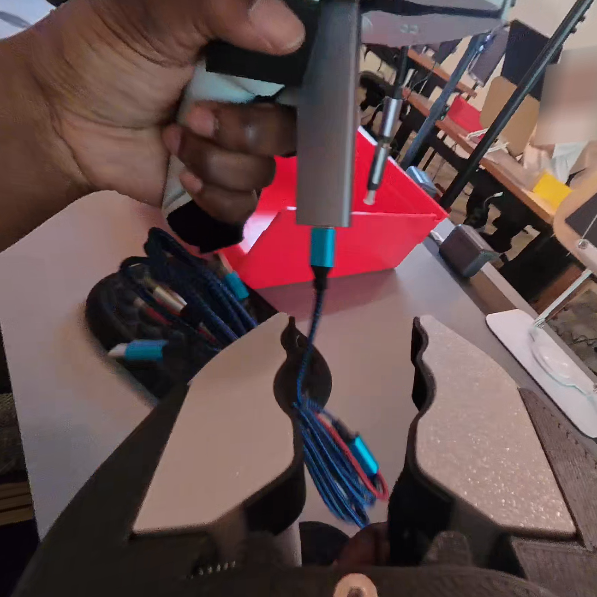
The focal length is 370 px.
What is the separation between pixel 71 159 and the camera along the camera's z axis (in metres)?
0.169

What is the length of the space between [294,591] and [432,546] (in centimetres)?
2.3

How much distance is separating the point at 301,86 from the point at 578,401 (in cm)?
58.4

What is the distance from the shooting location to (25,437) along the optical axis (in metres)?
0.217

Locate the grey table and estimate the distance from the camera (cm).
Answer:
[70, 378], 25.0 cm

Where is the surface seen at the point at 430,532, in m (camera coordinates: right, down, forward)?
(0.027, 0.047, 0.066)

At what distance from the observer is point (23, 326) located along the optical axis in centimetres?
26.6

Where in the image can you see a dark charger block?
(468, 253)

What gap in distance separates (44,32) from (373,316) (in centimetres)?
34.5

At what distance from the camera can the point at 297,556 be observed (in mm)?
208

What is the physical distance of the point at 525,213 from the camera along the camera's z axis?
175.4 centimetres

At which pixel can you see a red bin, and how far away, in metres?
(372, 248), 0.441 metres

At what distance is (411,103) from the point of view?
214.6 cm

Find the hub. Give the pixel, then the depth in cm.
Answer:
(326, 139), 12.4 cm

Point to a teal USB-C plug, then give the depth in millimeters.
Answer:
(322, 246), 130 millimeters

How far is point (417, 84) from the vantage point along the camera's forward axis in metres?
2.672

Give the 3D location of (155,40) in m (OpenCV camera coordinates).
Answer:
(-0.042, -0.079, 0.136)

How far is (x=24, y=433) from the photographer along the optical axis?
0.219 m
